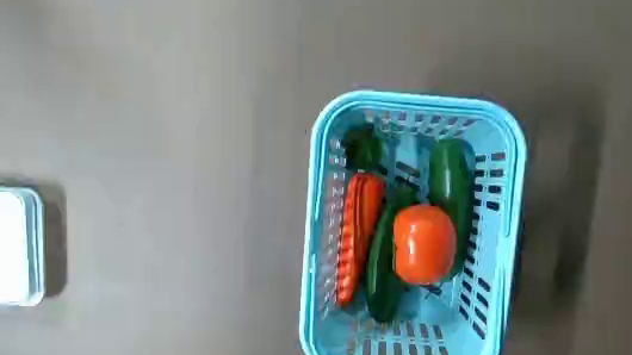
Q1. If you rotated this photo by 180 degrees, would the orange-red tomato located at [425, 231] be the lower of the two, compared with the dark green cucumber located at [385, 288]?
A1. yes

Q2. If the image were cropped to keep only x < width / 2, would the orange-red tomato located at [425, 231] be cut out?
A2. yes

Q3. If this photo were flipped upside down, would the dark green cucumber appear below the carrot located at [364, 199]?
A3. no

